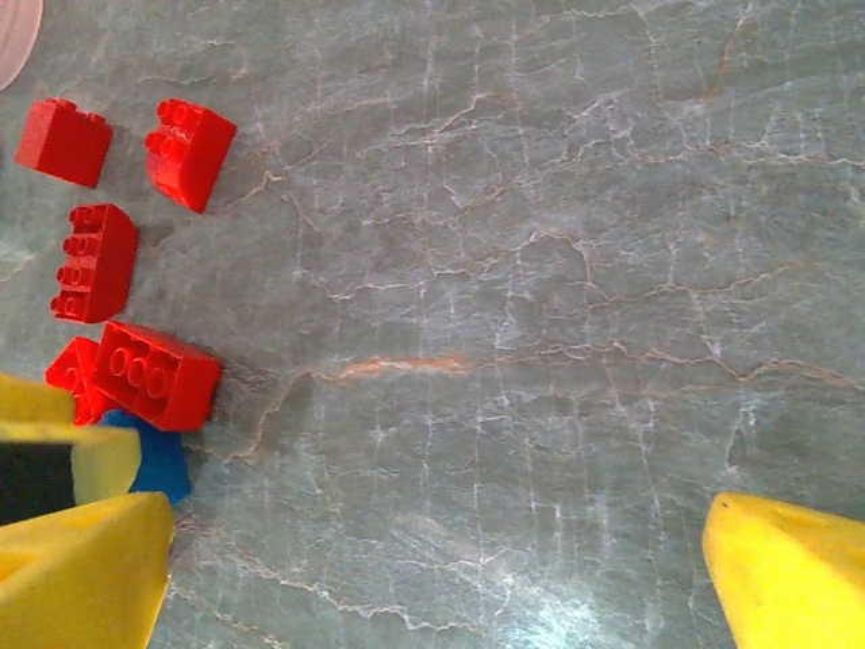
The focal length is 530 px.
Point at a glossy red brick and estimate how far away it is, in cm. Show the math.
Location: (95, 277)
Edges: (84, 322), (109, 204)
Span in the image = sqrt((109 - 84)**2 + (322 - 204)**2) = 121 px
Physical span ~ 6.2 cm
Depth = focal length * physical span / span in the image = 530 * 6.2 / 121 = 27.2 cm
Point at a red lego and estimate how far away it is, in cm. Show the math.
Location: (191, 141)
Edges: (166, 195), (201, 107)
Span in the image = sqrt((201 - 166)**2 + (195 - 107)**2) = 95 px
Physical span ~ 4.6 cm
Depth = focal length * physical span / span in the image = 530 * 4.6 / 95 = 25.7 cm
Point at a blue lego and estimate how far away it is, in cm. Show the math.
Location: (164, 473)
Edges: (134, 416), (172, 503)
Span in the image = sqrt((172 - 134)**2 + (503 - 416)**2) = 95 px
Physical span ~ 4.1 cm
Depth = focal length * physical span / span in the image = 530 * 4.1 / 95 = 22.9 cm
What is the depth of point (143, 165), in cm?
29.5
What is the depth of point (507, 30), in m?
0.190
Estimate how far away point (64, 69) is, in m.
0.367
